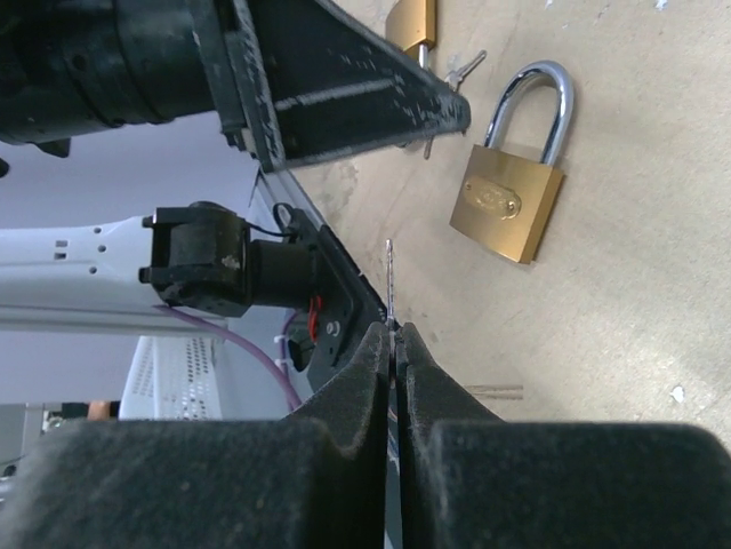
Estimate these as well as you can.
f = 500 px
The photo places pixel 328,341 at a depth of 45.1 cm.
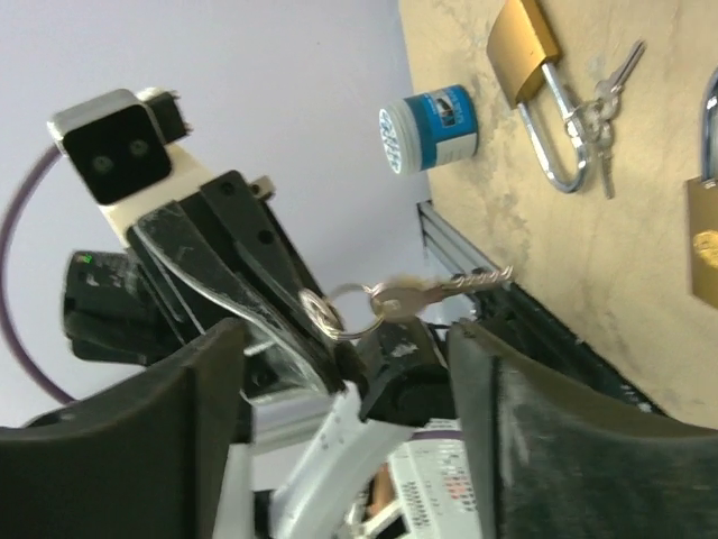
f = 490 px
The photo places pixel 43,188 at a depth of 56.9 cm.
